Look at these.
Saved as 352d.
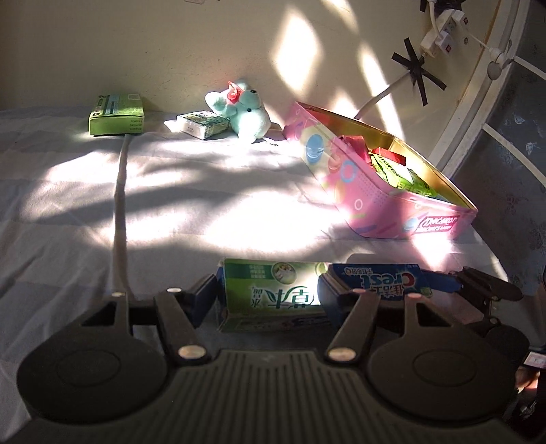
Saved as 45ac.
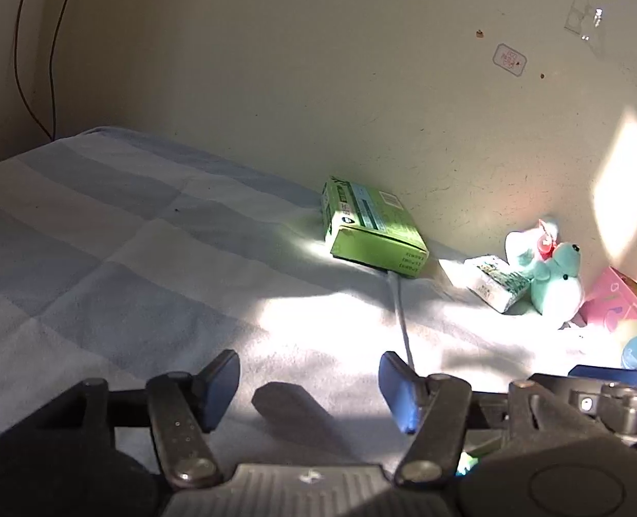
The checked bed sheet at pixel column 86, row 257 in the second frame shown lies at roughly 20.0 cm from the camera.
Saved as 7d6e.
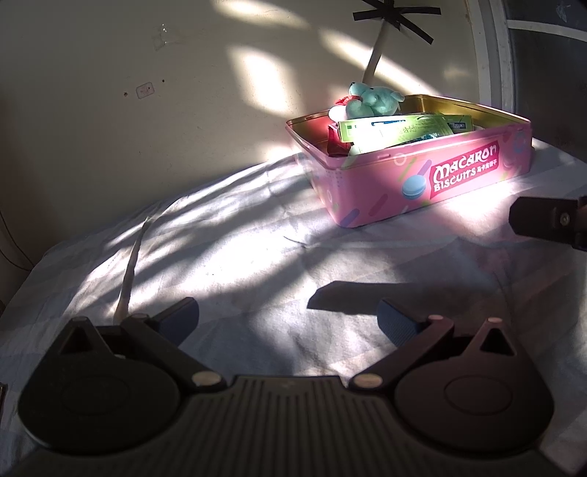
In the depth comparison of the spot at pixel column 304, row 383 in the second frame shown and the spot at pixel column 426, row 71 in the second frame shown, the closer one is the spot at pixel column 304, row 383 in the second frame shown.
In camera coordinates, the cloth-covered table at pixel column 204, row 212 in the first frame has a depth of 23.0 cm.
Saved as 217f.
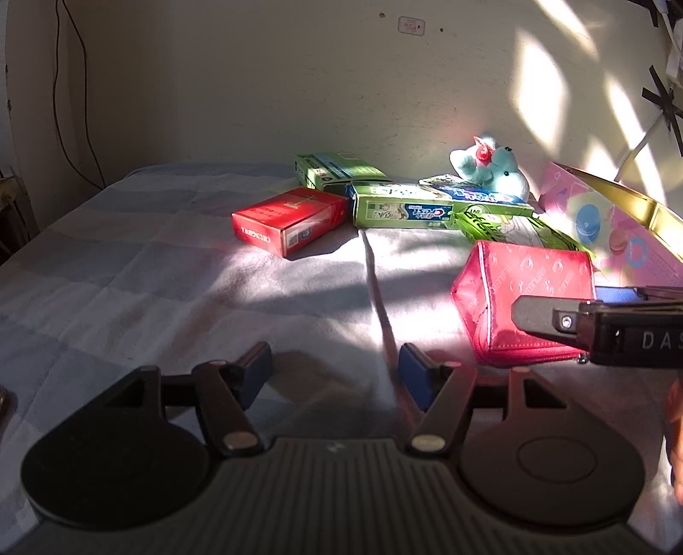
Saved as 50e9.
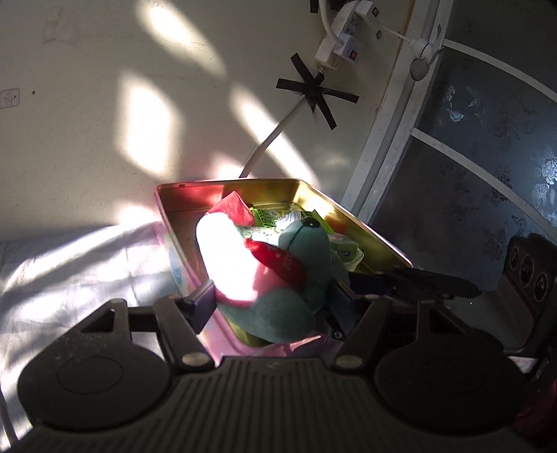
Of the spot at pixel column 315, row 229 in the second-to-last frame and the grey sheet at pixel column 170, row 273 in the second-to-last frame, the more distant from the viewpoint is the spot at pixel column 315, row 229 in the second-to-last frame.
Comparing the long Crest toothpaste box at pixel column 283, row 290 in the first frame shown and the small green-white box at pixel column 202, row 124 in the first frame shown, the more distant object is the small green-white box.
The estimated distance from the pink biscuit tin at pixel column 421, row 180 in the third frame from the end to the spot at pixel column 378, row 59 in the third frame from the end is 36.0 cm.
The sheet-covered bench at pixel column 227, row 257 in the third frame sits 27.4 cm from the camera.
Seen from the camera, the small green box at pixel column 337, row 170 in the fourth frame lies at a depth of 31.7 cm.
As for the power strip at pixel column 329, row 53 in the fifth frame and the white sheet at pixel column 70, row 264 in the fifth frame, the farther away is the power strip.
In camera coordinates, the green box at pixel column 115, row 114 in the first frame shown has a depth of 26.8 cm.
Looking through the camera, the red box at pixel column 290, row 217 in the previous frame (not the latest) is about 23.6 cm away.
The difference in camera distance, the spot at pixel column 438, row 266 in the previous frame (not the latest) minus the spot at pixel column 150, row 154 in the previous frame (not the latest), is -19.2 cm.
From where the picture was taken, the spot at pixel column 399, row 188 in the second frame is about 39.6 cm away.
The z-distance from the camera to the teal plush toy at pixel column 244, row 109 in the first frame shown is 36.2 cm.
